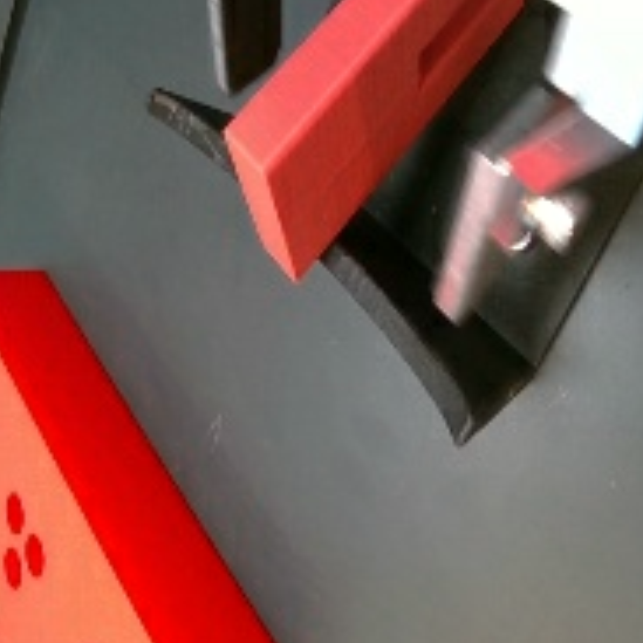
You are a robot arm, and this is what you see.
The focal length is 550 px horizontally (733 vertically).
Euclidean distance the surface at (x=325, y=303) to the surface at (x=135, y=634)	12.3 centimeters
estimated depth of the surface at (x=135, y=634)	21.9 centimeters
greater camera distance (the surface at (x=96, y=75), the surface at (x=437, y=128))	the surface at (x=96, y=75)
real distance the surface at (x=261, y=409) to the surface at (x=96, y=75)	17.1 centimeters
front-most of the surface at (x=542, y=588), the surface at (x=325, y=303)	the surface at (x=542, y=588)
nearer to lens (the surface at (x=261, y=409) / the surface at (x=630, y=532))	the surface at (x=630, y=532)
